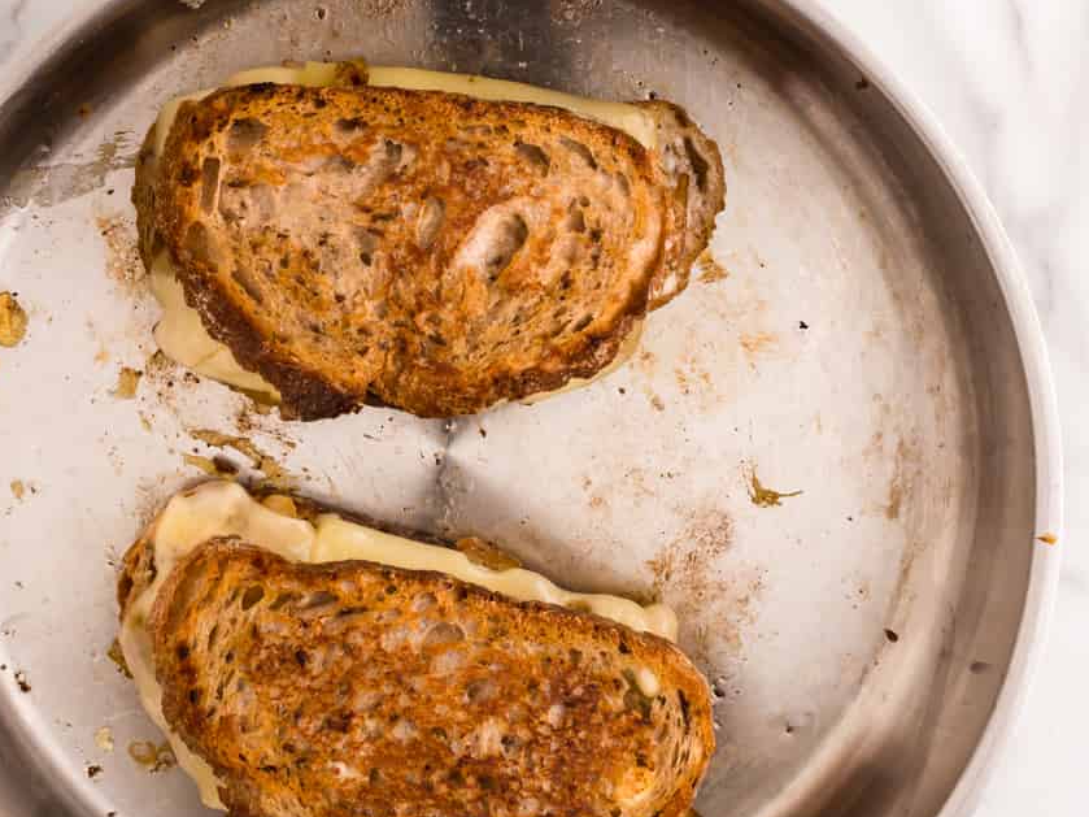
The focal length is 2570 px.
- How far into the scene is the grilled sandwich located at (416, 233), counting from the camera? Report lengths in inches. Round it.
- around 27 inches
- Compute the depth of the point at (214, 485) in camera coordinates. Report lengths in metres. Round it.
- around 0.72 metres
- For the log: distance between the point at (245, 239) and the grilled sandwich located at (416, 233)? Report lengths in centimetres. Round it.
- around 4 centimetres
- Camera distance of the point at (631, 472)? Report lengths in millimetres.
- around 726 millimetres
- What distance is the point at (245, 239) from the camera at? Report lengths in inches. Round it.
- around 27 inches
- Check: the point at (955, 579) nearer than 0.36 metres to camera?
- nope
